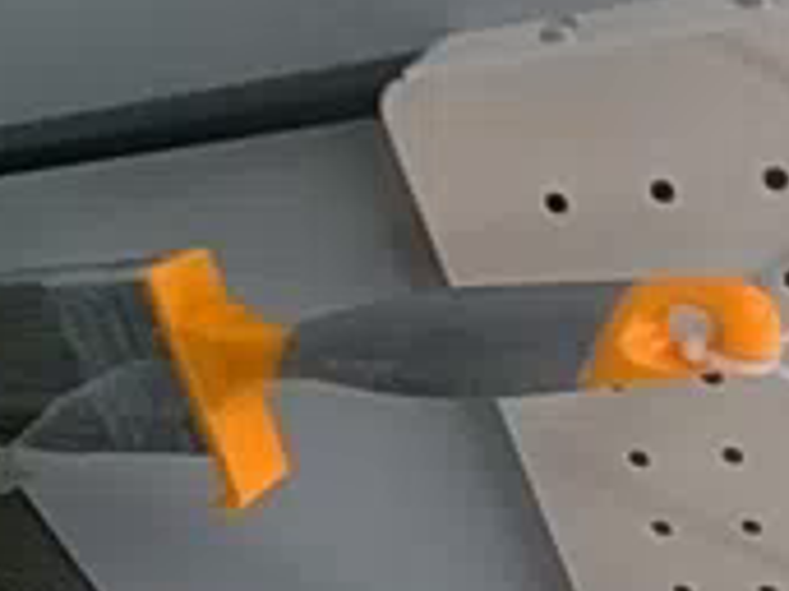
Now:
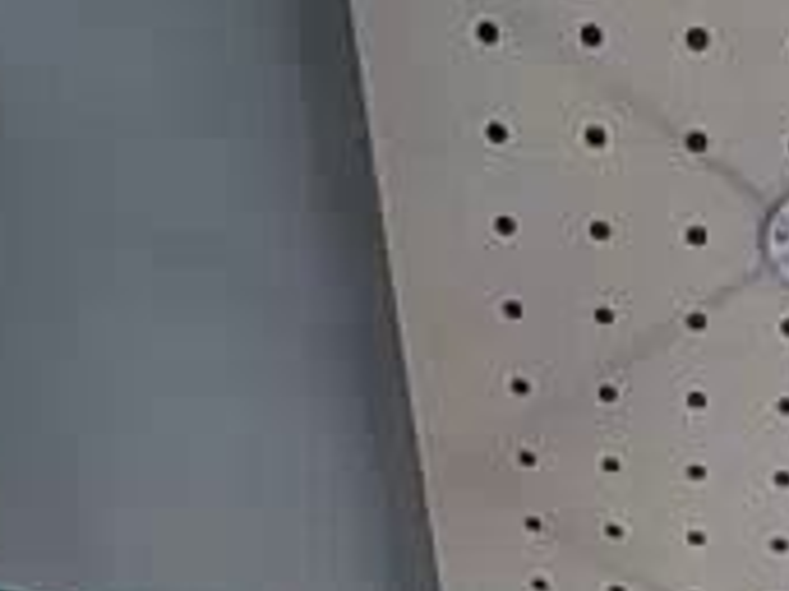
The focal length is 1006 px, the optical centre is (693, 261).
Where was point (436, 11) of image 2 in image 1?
[614, 516]
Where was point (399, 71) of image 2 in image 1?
[591, 555]
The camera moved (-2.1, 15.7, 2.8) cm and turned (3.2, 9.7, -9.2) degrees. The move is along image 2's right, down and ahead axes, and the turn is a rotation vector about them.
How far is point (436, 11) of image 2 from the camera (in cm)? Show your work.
In image 1: (614, 516)
Lens distortion: small
Corrected for the turn = (614, 516) rotated by (-3.2, -9.7, 9.2) degrees = (390, 555)
Disparity in y = 555 - 11 = 544 px
Pixels from centre = 555 - 261 = 294 px
Depth = (focal length · move down - pixels from centre · move ahead) / disparity = (1006 · 15.7 - 294 · 2.8) / 544 = (15794.2 - 823.2) / 544 = 14971 / 544 = 27.5 cm
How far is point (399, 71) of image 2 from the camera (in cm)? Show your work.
In image 1: (591, 555)
Lens distortion: small
Corrected for the turn = (591, 555) rotated by (-3.2, -9.7, 9.2) degrees = (358, 594)
Disparity in y = 594 - 71 = 523 px
Pixels from centre = 594 - 261 = 333 px
Depth = (focal length · move down - pixels from centre · move ahead) / disparity = (1006 · 15.7 - 333 · 2.8) / 523 = (15794.2 - 932.4) / 523 = 14861.8 / 523 = 28.4 cm
